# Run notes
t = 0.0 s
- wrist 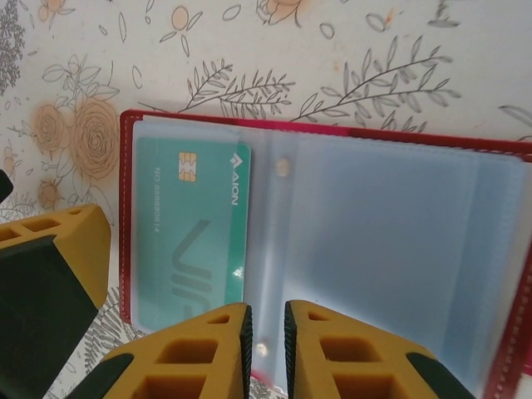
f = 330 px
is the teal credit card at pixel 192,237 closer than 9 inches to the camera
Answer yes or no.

Yes.

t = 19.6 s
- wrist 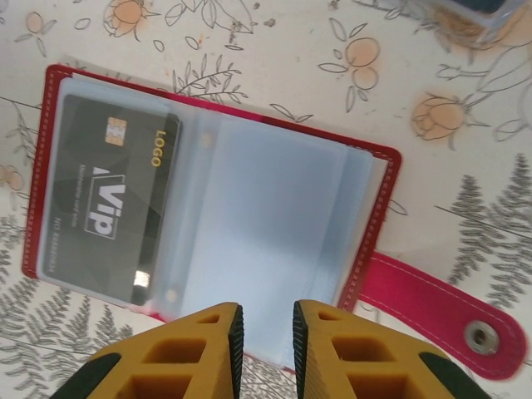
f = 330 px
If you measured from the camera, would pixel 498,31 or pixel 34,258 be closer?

Pixel 498,31.

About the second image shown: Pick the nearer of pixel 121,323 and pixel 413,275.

Pixel 413,275.

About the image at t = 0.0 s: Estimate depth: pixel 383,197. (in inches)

3.9 inches.

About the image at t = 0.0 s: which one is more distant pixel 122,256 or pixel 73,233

Pixel 122,256.

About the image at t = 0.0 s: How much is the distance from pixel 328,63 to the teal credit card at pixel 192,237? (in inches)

3.2 inches.

